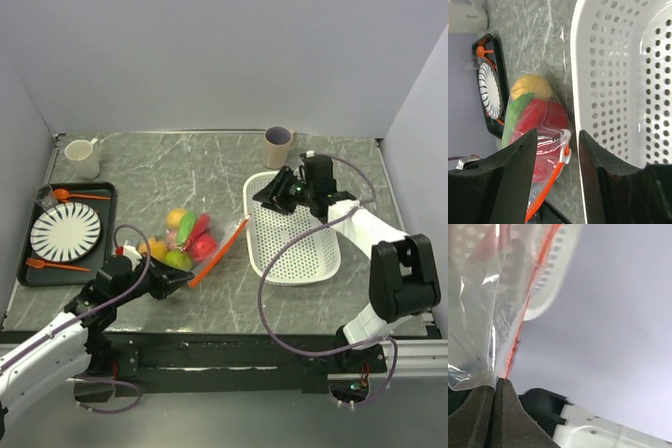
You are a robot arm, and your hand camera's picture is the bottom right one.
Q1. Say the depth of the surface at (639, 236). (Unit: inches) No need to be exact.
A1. about 30 in

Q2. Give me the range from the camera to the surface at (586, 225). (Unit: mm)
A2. about 779 mm

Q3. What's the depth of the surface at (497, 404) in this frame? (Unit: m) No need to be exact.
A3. about 0.11 m

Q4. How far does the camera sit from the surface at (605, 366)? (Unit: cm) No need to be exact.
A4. about 82 cm

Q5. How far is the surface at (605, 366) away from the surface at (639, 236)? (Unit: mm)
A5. about 274 mm

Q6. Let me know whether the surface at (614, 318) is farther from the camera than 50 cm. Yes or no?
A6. yes

